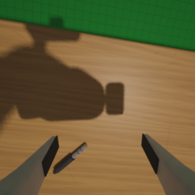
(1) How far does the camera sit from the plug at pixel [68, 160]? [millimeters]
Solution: Somewhere near 186 mm.
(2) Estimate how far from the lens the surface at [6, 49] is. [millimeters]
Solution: 151 mm, roughly.
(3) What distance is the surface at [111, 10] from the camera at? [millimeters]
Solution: 834 mm from the camera.
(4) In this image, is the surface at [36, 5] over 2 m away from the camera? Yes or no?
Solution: no
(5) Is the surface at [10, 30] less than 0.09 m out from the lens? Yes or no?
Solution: no
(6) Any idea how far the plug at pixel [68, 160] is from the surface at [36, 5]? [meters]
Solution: Close to 1.013 m.
